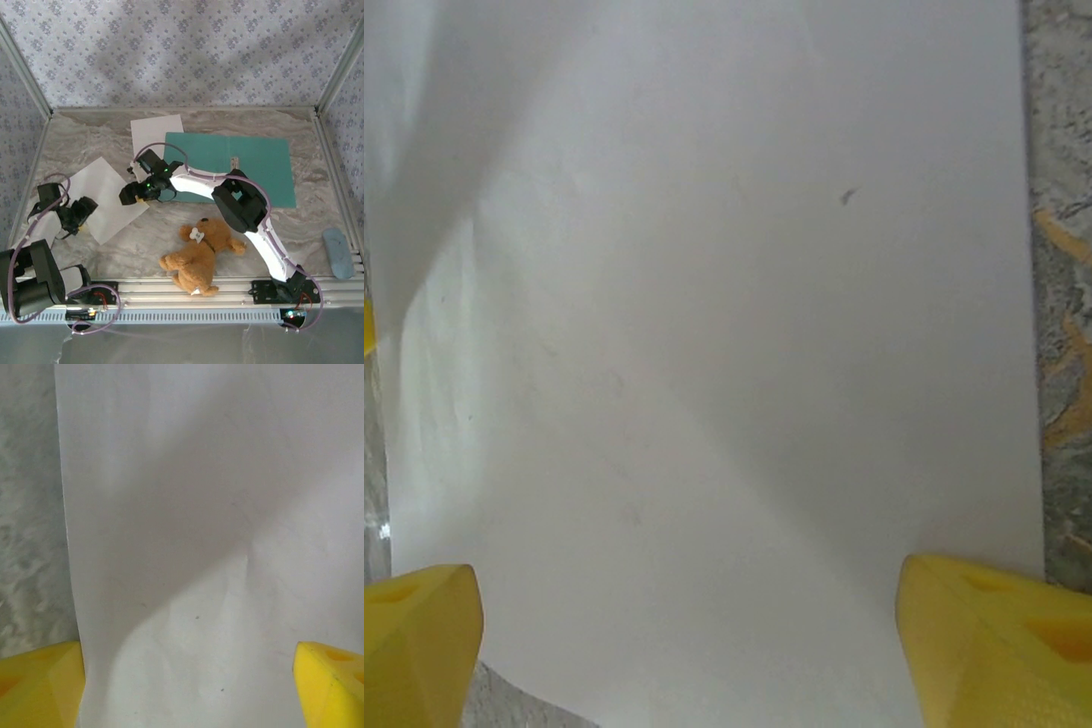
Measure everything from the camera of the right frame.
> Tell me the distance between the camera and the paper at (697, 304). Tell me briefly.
Approximately 4.8 inches.
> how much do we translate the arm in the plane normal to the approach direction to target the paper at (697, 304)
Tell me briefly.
It needs 0.1 inches to the right and 1.2 inches up.
